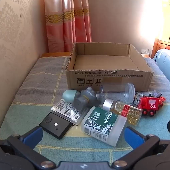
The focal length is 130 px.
The z-distance from the camera to pixel 82,148 is 9.3 in.
The open cardboard box at pixel 108,79 has a depth from the camera of 13.4 in.
Of pixel 126,52 and the barcoded blister pack at pixel 66,110, the shallower in depth is the barcoded blister pack at pixel 66,110.
Between pixel 32,132 and the pale teal egg at pixel 69,96, the one more in the foreground is pixel 32,132.
The checked blanket at pixel 21,102 lies at roughly 13.5 in from the camera.
